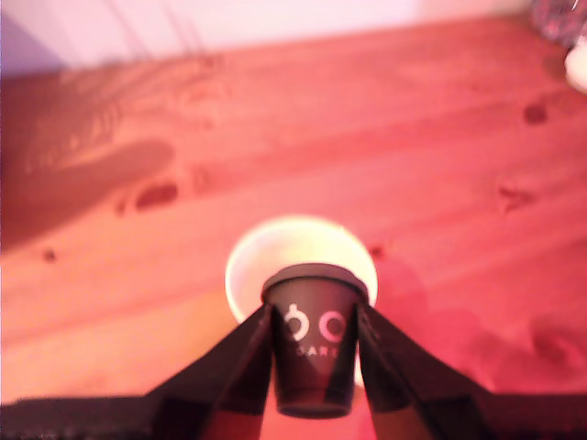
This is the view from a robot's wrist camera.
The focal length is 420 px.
Out of the spot at x=304, y=124 and the round white-rimmed cup located at x=298, y=240, closest to the camera is the round white-rimmed cup located at x=298, y=240.
From the spot at x=186, y=242 to the round white-rimmed cup located at x=298, y=240 it is 114 mm.
Relative to the camera, the spot at x=116, y=62 is deeper than the spot at x=186, y=242 by 148 mm.
Measured point to point, the spot at x=193, y=262 and the spot at x=315, y=60 are 313 mm apart.
Seen from the camera, the spot at x=193, y=262 lies at a depth of 319 mm.
Between the spot at x=385, y=335 and the spot at x=229, y=209, the one that comes first in depth is the spot at x=385, y=335.
